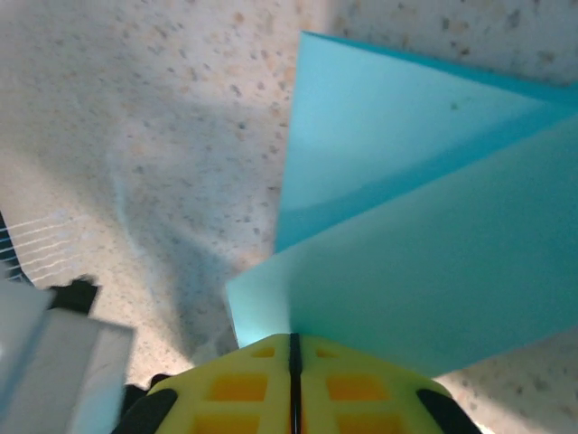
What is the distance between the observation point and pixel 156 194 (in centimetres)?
16.6

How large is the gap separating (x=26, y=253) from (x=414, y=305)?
60.5 cm

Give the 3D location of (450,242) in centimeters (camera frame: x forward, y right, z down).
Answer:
(6.4, 2.9, 0.4)

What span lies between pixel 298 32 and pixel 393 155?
4.1cm

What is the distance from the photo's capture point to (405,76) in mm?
66

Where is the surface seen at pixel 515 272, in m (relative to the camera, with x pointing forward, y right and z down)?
(0.062, 0.040, 0.009)

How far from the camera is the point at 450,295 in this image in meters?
0.07

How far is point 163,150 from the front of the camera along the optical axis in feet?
0.49

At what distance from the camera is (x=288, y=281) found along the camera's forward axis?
9.2 cm

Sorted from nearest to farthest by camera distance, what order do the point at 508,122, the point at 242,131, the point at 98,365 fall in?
1. the point at 508,122
2. the point at 98,365
3. the point at 242,131

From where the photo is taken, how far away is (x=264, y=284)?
98 mm

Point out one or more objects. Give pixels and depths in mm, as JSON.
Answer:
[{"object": "paper", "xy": [425, 261], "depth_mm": 68}]

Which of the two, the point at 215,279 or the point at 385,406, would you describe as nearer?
the point at 385,406

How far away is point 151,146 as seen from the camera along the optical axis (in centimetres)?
15.6

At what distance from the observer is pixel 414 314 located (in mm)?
74

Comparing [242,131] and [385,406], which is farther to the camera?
[242,131]

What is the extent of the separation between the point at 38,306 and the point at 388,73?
9.9cm

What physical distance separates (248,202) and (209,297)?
62mm
